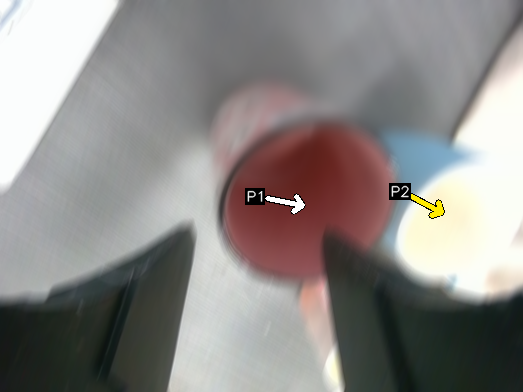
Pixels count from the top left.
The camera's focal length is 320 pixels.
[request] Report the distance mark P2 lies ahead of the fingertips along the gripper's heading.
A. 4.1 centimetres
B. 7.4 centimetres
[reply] A. 4.1 centimetres
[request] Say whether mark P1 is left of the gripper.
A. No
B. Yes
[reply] A. No
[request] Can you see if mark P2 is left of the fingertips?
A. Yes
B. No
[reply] B. No
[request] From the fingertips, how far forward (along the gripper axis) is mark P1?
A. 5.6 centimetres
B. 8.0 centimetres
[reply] A. 5.6 centimetres
